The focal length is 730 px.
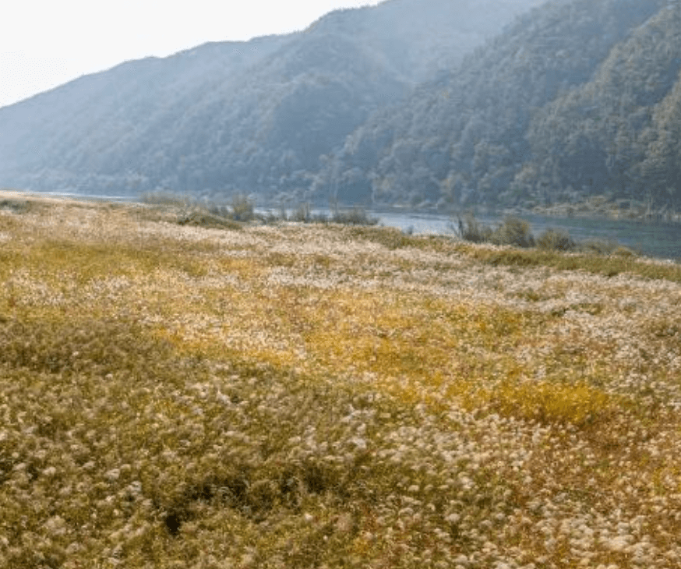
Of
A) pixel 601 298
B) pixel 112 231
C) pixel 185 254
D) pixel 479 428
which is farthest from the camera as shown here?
pixel 112 231

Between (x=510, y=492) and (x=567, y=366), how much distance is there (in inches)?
406

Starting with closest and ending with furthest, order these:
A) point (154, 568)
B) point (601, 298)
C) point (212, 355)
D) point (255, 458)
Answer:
point (154, 568)
point (255, 458)
point (212, 355)
point (601, 298)

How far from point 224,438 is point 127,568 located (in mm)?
4280

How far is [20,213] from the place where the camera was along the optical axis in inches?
2484

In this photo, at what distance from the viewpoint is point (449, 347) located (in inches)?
978

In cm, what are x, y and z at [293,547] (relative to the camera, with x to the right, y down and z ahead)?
(-75, 419, 1163)

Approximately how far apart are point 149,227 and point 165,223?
9.24 meters

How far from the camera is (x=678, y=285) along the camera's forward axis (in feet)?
127

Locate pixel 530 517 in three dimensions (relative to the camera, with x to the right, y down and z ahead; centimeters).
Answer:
(341, 418, 1310)

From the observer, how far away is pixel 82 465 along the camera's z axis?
13.0 m

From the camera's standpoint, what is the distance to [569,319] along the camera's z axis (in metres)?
30.3

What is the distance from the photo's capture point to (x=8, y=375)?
16469mm

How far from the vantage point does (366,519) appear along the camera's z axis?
1266cm

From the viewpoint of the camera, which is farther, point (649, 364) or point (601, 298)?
point (601, 298)

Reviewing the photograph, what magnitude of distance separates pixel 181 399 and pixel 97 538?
201 inches

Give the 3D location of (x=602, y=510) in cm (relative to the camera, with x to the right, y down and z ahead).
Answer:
(489, 421, 1362)

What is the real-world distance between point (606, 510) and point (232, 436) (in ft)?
24.1

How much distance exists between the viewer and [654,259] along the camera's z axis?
5494 cm

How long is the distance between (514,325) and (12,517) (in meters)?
21.6

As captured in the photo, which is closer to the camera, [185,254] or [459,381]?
[459,381]

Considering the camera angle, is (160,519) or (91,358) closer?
(160,519)

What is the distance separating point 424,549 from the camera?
11867 mm
